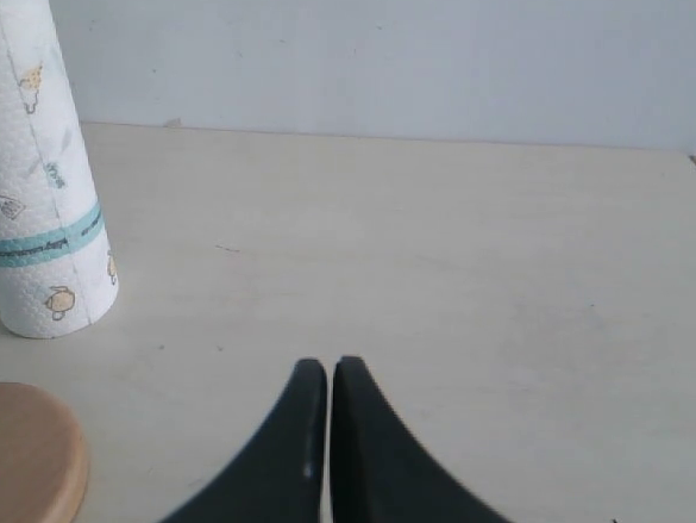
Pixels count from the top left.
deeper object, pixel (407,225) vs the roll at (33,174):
pixel (407,225)
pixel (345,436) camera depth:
9.2 cm
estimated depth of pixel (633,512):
31.6 cm
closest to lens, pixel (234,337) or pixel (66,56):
pixel (234,337)
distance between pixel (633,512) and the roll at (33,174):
38.1 cm
